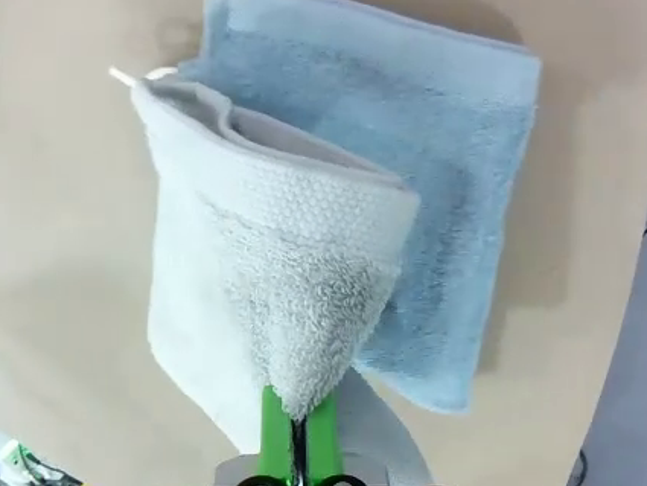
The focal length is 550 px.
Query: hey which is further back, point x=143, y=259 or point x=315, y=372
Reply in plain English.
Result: In this photo, of point x=143, y=259 and point x=315, y=372, the more distant one is point x=143, y=259.
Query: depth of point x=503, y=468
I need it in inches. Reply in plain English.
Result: Seen from the camera, point x=503, y=468 lies at a depth of 11.9 inches.
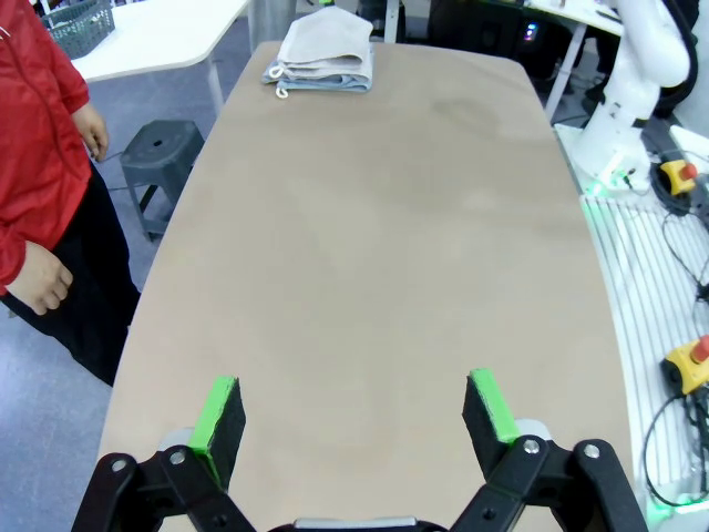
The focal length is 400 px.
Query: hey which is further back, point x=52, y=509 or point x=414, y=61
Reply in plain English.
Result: In this photo, of point x=52, y=509 and point x=414, y=61, the more distant one is point x=52, y=509.
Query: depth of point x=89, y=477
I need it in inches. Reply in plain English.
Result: Seen from the camera, point x=89, y=477 lies at a depth of 41.8 inches.
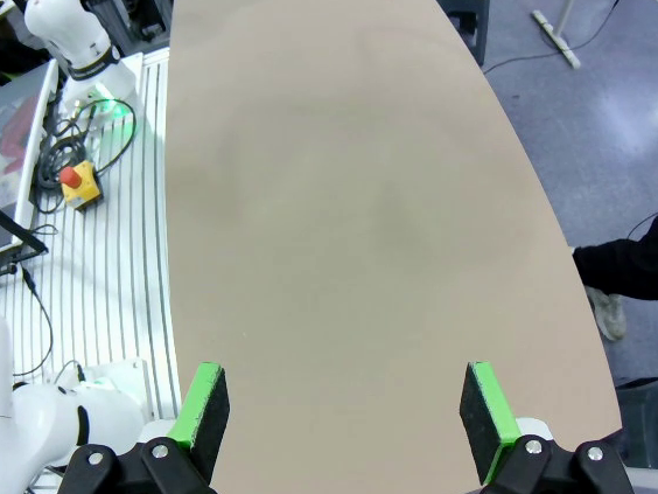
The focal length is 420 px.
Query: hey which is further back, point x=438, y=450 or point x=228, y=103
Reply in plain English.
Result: In this photo, of point x=438, y=450 and point x=228, y=103, the more distant one is point x=228, y=103.
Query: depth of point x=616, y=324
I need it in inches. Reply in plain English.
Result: Seen from the camera, point x=616, y=324 lies at a depth of 52.9 inches.
